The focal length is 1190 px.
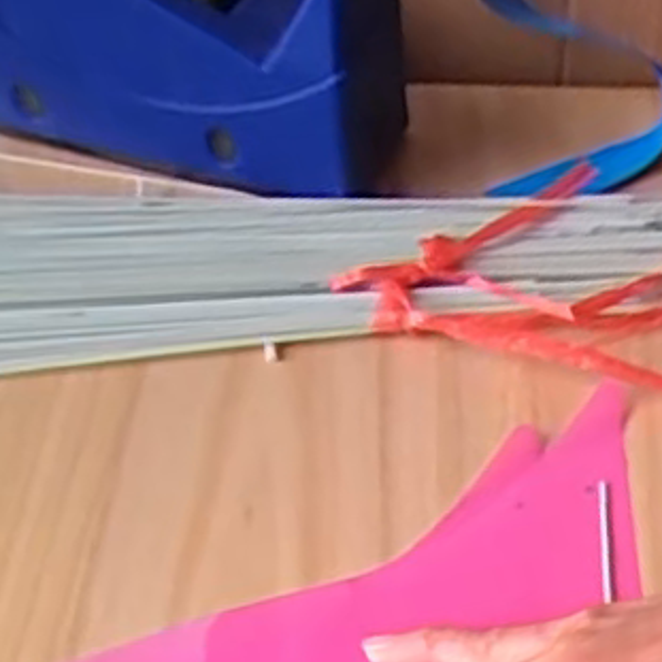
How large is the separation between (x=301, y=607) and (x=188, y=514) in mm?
56

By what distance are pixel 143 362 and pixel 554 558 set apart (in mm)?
166

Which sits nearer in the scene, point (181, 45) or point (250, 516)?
point (250, 516)

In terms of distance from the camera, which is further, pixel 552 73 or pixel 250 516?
pixel 552 73

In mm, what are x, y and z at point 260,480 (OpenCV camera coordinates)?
(-24, 51, 406)

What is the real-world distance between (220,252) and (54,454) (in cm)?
10.4

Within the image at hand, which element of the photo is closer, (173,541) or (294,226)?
(173,541)

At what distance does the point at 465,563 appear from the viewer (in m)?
0.380

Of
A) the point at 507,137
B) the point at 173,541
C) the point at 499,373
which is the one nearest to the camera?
the point at 173,541

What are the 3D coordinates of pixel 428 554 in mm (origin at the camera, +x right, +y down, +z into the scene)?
(31, 72, 379)

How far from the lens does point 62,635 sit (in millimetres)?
365

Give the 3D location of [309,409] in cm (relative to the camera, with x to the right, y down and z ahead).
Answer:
(-0.8, 2.8, 42.5)

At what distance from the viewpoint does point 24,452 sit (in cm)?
42.2

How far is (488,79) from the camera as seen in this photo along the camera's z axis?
57.8cm

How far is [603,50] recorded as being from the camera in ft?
1.782

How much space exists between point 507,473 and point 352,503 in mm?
52

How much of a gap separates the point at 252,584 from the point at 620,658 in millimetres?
134

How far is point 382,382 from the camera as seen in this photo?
1.412 ft

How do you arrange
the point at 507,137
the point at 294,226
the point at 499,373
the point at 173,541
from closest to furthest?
the point at 173,541
the point at 499,373
the point at 294,226
the point at 507,137

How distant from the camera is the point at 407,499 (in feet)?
1.287

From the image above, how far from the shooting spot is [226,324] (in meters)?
0.449

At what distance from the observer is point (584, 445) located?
1.314 ft

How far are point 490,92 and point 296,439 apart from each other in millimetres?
223
